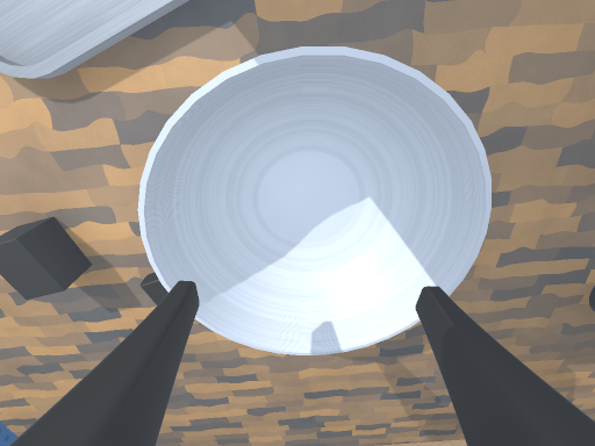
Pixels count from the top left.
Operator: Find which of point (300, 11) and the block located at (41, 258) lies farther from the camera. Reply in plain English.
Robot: It would be the block located at (41, 258).
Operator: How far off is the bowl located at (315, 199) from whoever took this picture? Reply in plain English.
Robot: 8.4 inches, roughly.
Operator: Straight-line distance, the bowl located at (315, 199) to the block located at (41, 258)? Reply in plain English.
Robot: That's roughly 8.5 inches.
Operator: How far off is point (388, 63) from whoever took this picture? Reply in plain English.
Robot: Close to 4.4 inches.
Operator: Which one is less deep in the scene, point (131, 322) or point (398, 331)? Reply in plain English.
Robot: Closer: point (398, 331)
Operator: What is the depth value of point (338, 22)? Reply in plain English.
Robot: Depth: 6.4 inches.
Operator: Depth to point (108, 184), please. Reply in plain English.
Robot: Point (108, 184) sits about 8.2 inches away.
